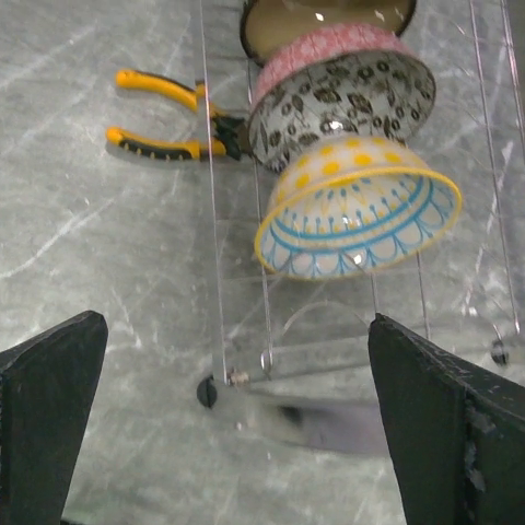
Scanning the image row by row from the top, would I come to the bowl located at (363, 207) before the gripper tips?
Yes.
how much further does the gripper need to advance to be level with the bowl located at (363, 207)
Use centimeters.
13.8 centimeters.
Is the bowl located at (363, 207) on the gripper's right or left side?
Right.
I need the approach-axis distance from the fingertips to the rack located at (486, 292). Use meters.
0.169 meters.
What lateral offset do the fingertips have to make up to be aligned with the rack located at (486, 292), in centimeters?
Right: 21.2 centimeters.
